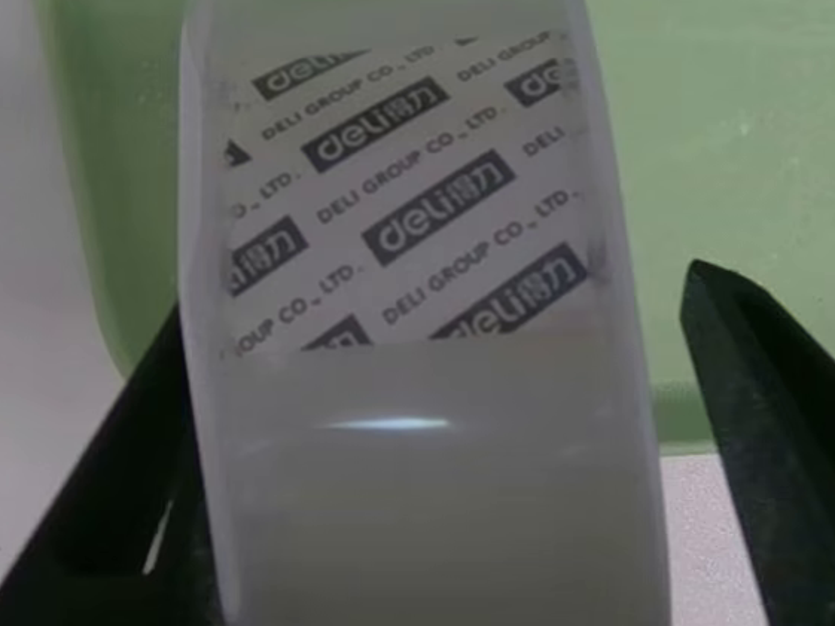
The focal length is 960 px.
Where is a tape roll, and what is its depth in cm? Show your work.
Position in the image: (418, 376)
Edge pixels: (195, 408), (641, 348)
Span in pixels = √((641 − 195)² + (408 − 348)²) = 450 px
Physical span ≈ 3.7 cm
Depth = focal length × physical span / span in pixels = 960 × 3.7 / 450 = 7.9 cm
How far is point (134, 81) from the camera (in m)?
0.17
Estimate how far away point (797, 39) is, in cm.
15.9
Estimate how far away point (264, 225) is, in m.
0.08
